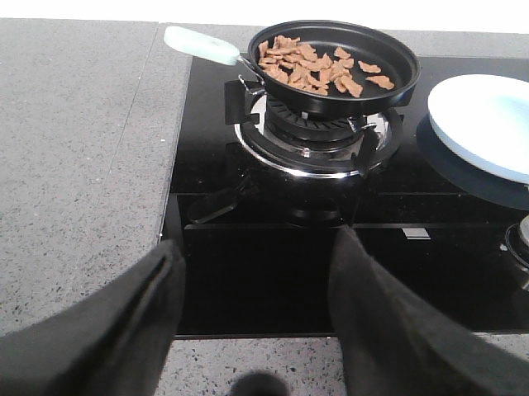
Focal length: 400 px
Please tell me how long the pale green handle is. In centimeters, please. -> ~6.3 cm.
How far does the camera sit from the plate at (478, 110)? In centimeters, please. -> ~47.2 cm.
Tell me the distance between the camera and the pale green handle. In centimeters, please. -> ~32.8 cm.
